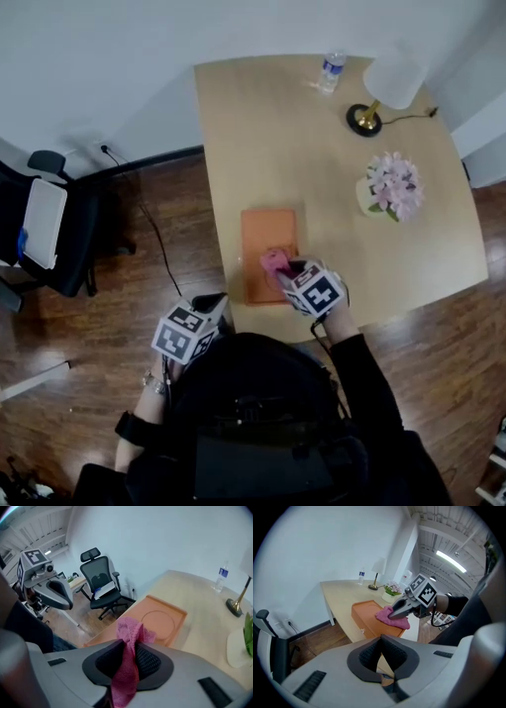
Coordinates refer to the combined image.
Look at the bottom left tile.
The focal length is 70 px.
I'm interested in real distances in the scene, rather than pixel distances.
A straight line from the point at x=69, y=632 to the point at x=80, y=589 would be 107.7 centimetres long.
Ranking the point at x=69, y=632 and the point at x=170, y=638 by depth, the farther comes out as the point at x=69, y=632.
From where the picture was taken, the point at x=170, y=589 is about 34.1 centimetres away.
Going straight from the point at x=85, y=551 to the point at x=170, y=589 covers 134.6 centimetres.
Of the point at x=96, y=617 and the point at x=80, y=589, the one in front from the camera's view is the point at x=80, y=589.
The z-distance from the camera to the point at x=85, y=551 is 84.5 centimetres.
The vector from the point at x=144, y=586 to the point at x=96, y=617 has a length of 110.9 centimetres.
